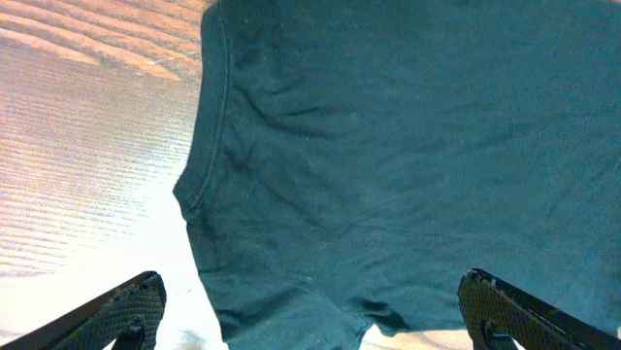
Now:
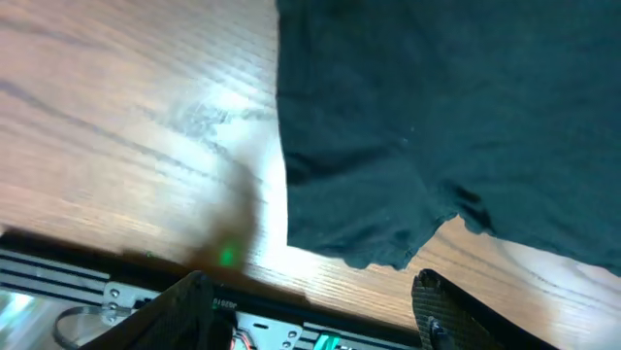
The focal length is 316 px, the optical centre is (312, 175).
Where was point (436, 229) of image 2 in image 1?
[361, 339]
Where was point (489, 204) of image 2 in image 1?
[395, 306]
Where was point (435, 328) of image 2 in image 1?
on the gripper
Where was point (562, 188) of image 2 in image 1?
[444, 278]
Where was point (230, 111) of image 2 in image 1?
hidden
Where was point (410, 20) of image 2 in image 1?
[283, 200]
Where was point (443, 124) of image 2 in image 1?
[334, 259]
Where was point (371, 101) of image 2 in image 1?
[272, 258]
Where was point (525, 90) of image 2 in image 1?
[383, 221]
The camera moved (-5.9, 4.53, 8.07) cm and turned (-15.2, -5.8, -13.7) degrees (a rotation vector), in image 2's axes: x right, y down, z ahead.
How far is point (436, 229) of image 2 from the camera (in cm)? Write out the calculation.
In image 1: (361, 339)
Lens distortion: small
Without the rotation = (361, 339) rotated by (15.2, 5.8, 13.7) degrees = (360, 255)
Shift in x = 360 - 436 = -76 px
Pixels from centre = 360 - 312 = 48 px
Depth = (focal length * move right - pixels from centre * move ahead) / shift = (316 * (-5.9) - 48 * 8.07) / (-76) = (-1864.4 - 387.36) / (-76) = -2251.76 / (-76) = 29.6 cm
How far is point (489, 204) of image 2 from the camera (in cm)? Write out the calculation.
In image 1: (395, 306)
Lens distortion: small
Without the rotation = (395, 306) rotated by (15.2, 5.8, 13.7) degrees = (400, 237)
Shift in x = 400 - 489 = -89 px
Pixels from centre = 400 - 312 = 88 px
Depth = (focal length * move right - pixels from centre * move ahead) / shift = (316 * (-5.9) - 88 * 8.07) / (-89) = (-1864.4 - 710.16) / (-89) = -2574.56 / (-89) = 28.9 cm
